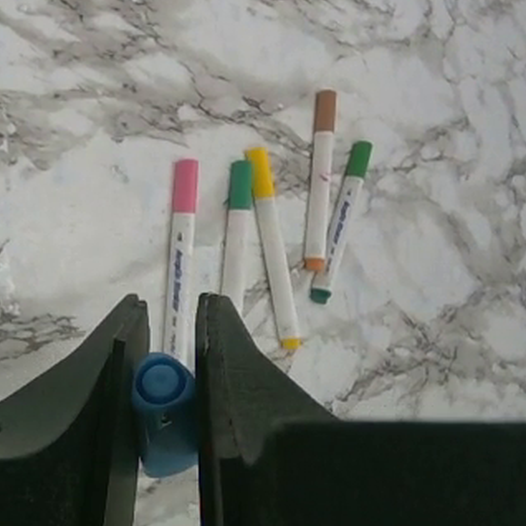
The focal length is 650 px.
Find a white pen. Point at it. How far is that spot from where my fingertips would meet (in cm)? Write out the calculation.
Where the fingertips would meet: at (173, 309), depth ~ 14.9 cm
White pen: at (273, 248), depth ~ 39.0 cm
Ahead = object depth - fingertip depth = 39.0 - 14.9 = 24.1 cm
Right of the fingertips ~ 4.9 cm
Down from the fingertips ~ -0.6 cm
Distance = sqrt(ahead**2 + right**2 + down**2) = sqrt(24.1**2 + 4.9**2 + (-0.6)**2) = 24.6 cm
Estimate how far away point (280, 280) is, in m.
0.389
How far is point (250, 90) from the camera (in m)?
0.403
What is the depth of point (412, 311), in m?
0.482
